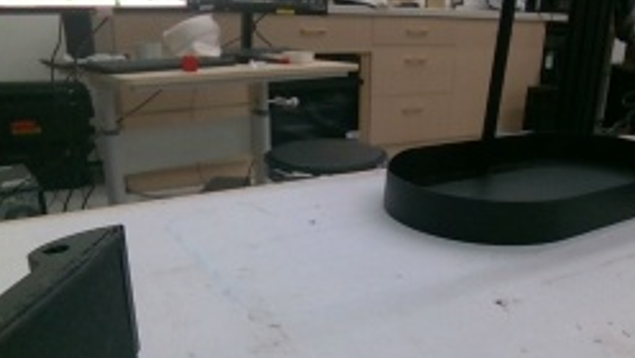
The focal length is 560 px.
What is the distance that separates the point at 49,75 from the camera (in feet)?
9.322

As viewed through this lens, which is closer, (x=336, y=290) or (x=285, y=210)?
(x=336, y=290)

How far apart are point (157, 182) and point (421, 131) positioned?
1.510m

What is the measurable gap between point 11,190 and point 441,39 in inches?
91.81

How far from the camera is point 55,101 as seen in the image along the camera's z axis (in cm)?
242.1

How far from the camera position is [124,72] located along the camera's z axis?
1.484 meters

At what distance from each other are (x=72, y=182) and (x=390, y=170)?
240.5 cm

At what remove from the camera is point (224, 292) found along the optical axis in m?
0.292

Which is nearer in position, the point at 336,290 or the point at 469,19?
the point at 336,290

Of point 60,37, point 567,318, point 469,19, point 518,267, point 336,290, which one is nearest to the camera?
point 567,318

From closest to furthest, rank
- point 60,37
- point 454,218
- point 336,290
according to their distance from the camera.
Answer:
1. point 336,290
2. point 454,218
3. point 60,37

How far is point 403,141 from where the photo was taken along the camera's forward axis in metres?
3.197

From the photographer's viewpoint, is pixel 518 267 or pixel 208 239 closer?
pixel 518 267

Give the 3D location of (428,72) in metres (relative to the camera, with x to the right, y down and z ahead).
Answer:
(0.627, -0.591, 3.139)

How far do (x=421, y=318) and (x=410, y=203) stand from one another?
4.89 inches

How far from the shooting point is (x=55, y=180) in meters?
2.512

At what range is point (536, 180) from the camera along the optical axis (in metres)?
0.498

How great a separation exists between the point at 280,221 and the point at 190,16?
1652 mm

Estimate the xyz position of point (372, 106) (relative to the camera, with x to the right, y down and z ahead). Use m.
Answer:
(0.302, -0.392, 3.047)

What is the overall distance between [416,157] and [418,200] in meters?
0.108

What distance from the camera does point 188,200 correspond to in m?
0.441

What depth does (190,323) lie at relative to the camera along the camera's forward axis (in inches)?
10.31

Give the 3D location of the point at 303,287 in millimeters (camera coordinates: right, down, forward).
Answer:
(-7, 59, 298)
